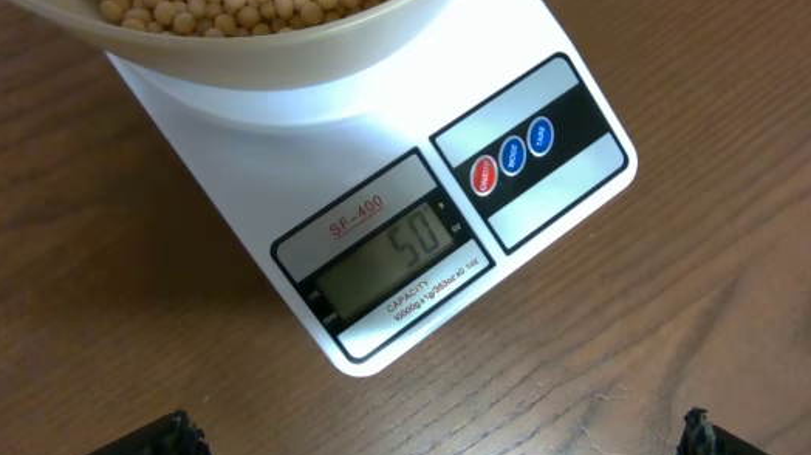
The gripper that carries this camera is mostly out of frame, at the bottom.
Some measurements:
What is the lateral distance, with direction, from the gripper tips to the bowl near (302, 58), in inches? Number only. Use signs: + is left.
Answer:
1.2
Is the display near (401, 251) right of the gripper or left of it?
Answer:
left
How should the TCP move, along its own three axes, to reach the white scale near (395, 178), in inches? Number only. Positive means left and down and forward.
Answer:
(0.7, -0.8, 4.6)
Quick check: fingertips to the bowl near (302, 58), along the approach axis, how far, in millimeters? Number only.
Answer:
48
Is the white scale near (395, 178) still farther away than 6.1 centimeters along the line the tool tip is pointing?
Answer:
yes
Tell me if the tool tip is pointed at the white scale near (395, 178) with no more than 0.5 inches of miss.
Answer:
no
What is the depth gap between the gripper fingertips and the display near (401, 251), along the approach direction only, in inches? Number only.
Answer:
4.2
